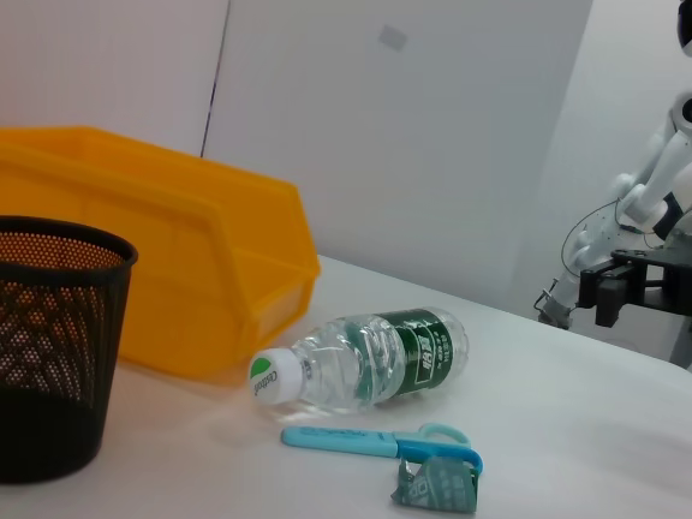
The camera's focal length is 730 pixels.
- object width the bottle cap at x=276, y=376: 3.3 cm
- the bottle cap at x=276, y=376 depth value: 42.1 cm
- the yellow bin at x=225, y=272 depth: 43.5 cm
